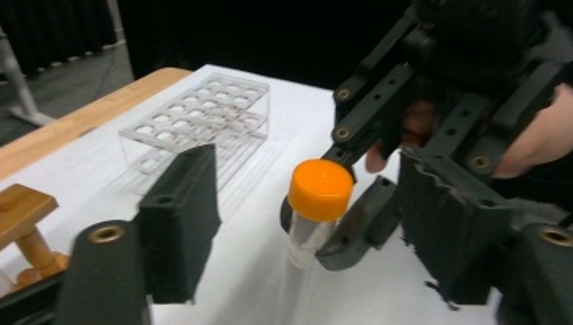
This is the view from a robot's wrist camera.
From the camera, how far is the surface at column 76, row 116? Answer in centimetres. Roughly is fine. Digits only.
49
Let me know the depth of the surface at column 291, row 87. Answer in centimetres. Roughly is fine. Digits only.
56
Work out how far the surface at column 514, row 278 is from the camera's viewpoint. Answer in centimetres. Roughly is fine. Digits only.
7
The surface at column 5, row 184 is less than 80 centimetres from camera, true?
yes
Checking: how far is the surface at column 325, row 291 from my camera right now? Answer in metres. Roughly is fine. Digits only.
0.27
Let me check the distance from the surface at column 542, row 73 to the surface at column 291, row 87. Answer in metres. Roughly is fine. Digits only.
0.45
